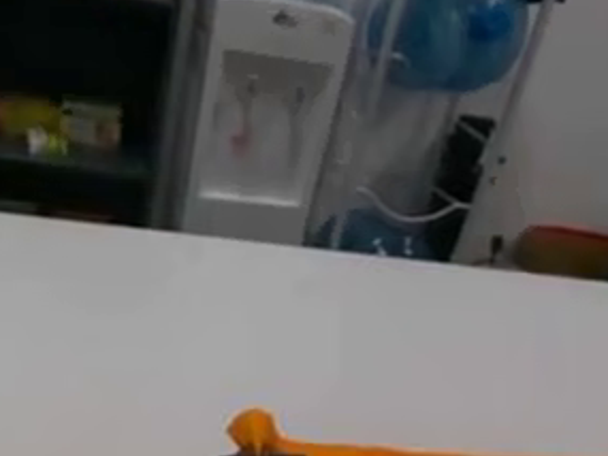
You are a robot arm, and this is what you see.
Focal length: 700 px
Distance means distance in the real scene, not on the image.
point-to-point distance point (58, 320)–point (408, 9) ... 137 cm
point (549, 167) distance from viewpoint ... 221 cm
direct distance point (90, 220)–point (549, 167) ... 136 cm
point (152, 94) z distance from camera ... 179 cm
